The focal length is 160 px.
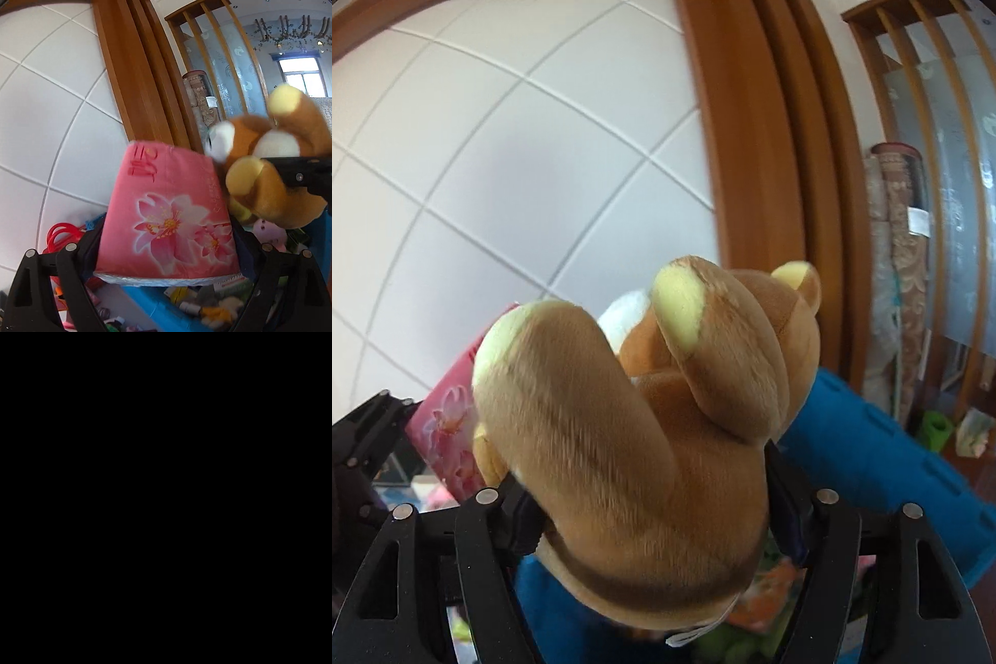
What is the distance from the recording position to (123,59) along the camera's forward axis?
2.102ft

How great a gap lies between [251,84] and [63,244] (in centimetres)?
157.5

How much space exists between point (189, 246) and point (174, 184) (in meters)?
0.04

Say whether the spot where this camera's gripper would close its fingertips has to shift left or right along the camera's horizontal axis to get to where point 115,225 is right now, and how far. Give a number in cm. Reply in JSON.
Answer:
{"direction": "left", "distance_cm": 3.1}

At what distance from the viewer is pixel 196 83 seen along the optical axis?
1.06 meters

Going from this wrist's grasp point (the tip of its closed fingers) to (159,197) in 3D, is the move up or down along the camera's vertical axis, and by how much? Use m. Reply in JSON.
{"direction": "up", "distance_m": 0.020}

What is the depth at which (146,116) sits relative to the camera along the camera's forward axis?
75.2 cm

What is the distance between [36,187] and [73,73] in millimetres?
541

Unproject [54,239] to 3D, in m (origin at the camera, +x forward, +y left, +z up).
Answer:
(0.445, 0.436, -0.281)

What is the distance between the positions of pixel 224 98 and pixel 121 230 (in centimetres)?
145.1

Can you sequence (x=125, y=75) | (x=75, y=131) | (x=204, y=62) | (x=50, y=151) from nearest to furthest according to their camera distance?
1. (x=50, y=151)
2. (x=75, y=131)
3. (x=125, y=75)
4. (x=204, y=62)

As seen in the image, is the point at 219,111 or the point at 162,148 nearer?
the point at 162,148

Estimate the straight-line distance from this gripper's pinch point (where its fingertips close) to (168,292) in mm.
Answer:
438

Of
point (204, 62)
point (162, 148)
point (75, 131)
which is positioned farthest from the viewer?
point (204, 62)

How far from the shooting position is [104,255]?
0.230 ft

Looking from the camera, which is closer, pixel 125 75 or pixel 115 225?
pixel 115 225

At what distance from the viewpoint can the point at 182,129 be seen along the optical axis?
0.88 meters

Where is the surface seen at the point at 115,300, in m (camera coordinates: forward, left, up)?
(0.386, 0.185, -0.477)

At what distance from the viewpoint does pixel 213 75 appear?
1184 millimetres

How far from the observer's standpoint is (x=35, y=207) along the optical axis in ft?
1.46

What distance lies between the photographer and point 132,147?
127mm

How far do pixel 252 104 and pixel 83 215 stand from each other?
56.08 inches

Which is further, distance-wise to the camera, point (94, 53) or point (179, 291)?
point (94, 53)

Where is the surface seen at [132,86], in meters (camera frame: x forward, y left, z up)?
(0.682, 0.166, 0.391)

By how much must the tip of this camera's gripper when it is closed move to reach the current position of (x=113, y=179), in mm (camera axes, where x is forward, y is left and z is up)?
(606, 256, -25)

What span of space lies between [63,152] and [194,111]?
2.884ft

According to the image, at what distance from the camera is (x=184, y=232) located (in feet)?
0.29
